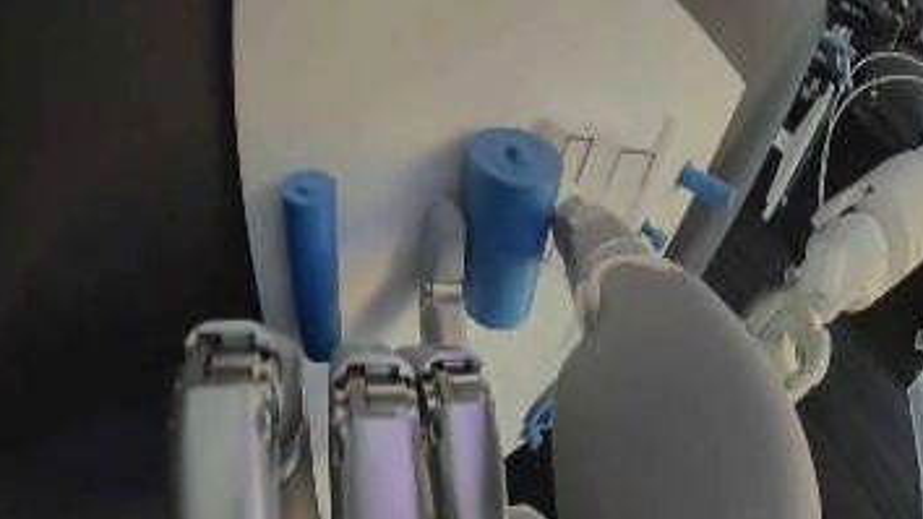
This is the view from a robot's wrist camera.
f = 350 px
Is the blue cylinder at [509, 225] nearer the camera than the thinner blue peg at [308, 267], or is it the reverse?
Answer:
The closer one is the thinner blue peg.
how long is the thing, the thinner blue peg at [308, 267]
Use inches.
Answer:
1.9 inches.
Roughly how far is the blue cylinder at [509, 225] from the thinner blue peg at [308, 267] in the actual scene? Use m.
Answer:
roughly 0.066 meters
